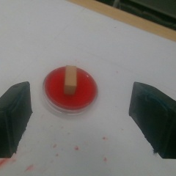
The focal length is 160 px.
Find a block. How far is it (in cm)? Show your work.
Pixel: (70, 79)
Edge pixels: (69, 94), (71, 65)
Size in pixels = √((71 − 69)² + (94 − 65)²) = 29 px
Actual size ≈ 4.0 cm
Depth = focal length × actual size ÷ size in pixels = 160 × 4.0 ÷ 29 = 22.1 cm
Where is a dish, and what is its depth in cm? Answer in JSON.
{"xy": [70, 102], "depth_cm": 21.3}
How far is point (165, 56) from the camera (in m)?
0.33
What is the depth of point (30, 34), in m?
0.31
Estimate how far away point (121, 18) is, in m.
0.42
